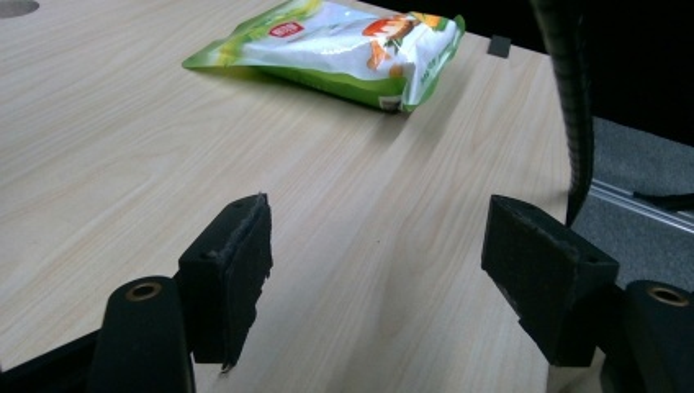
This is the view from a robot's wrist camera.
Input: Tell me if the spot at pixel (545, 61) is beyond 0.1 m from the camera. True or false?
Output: true
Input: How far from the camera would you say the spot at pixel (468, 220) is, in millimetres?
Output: 209 mm
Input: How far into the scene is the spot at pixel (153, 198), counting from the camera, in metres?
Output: 0.201 m
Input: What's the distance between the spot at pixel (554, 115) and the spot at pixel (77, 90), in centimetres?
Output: 37.2 cm
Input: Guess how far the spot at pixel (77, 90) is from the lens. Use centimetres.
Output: 26.1 cm
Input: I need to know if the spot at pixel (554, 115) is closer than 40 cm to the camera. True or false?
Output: true
